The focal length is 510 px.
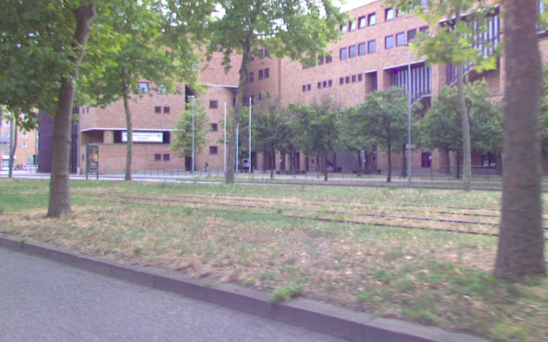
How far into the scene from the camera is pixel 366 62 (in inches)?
2440

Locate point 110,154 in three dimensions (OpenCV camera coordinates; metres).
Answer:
(-22.28, -2.23, 73.01)

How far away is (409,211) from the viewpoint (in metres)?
14.1

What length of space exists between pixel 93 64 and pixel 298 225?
6.89 m

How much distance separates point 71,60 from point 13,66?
1.20m

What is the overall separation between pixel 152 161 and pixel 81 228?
65.5 m

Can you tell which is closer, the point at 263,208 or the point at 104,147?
the point at 263,208

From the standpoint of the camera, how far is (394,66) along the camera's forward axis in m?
57.9

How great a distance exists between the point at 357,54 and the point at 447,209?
172ft

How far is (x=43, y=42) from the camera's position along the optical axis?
1214cm

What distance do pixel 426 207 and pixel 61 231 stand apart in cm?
938

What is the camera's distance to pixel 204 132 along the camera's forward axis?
211 feet

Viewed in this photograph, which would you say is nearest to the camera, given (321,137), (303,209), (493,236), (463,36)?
(463,36)

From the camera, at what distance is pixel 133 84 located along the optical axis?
34705mm

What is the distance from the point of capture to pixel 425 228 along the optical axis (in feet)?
31.8

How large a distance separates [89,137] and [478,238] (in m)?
76.8

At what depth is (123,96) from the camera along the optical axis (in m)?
34.1

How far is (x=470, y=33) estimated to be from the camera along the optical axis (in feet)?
18.4

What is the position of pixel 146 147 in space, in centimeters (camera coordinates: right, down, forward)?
(-1967, -355, 8218)

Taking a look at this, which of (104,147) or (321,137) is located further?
(104,147)

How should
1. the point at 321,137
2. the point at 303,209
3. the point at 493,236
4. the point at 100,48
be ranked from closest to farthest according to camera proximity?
the point at 493,236 < the point at 100,48 < the point at 303,209 < the point at 321,137

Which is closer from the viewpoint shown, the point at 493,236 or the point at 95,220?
the point at 493,236

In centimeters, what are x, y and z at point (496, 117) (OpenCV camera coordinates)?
(1298, -300, 2852)
